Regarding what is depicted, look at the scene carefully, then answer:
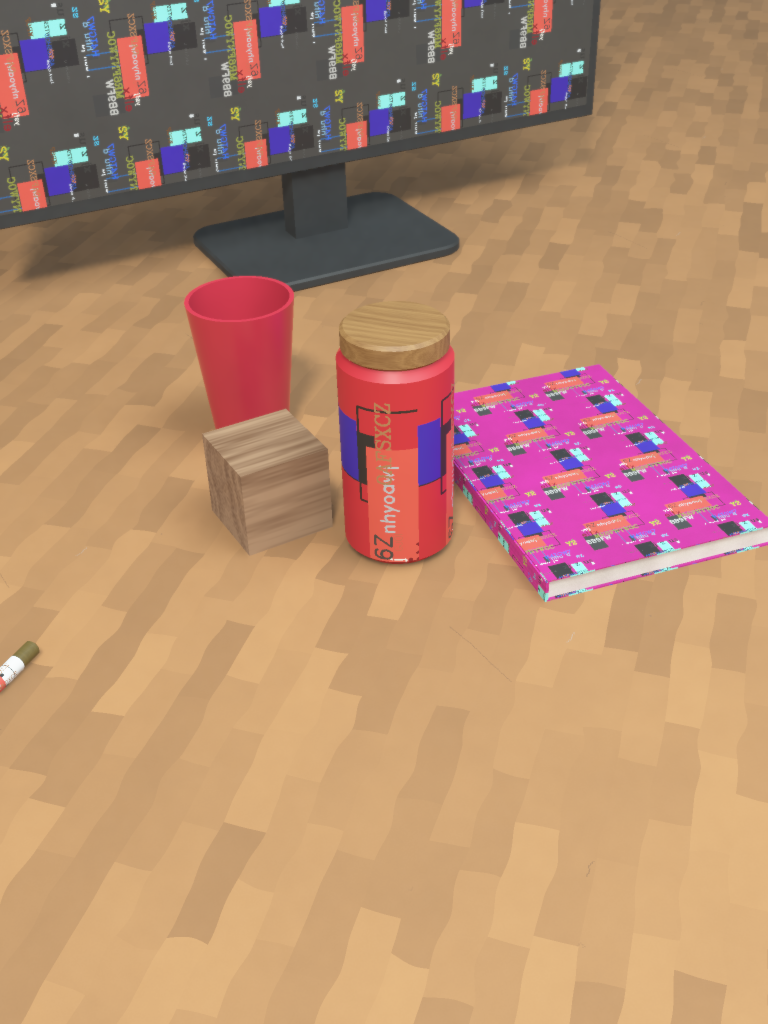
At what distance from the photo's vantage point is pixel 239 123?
102.4 centimetres

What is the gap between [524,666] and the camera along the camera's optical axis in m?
0.636

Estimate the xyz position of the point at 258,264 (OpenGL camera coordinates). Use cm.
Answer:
(-11.4, 22.5, -107.0)

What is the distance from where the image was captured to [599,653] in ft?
2.109

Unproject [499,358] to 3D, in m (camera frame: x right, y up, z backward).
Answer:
(0.091, 0.121, -0.929)

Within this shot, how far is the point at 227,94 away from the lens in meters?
1.006

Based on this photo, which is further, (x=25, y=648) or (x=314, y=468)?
(x=314, y=468)

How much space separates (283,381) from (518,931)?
42.5cm

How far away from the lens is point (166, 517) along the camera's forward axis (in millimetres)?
760

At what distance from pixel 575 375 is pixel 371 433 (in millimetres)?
267

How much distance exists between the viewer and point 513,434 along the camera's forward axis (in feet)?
2.641

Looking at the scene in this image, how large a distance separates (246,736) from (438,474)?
188mm

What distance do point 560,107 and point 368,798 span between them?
83.3cm

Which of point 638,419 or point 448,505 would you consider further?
point 638,419

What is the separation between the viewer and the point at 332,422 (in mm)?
854

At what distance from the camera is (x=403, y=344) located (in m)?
0.630

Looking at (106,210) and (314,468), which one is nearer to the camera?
(314,468)
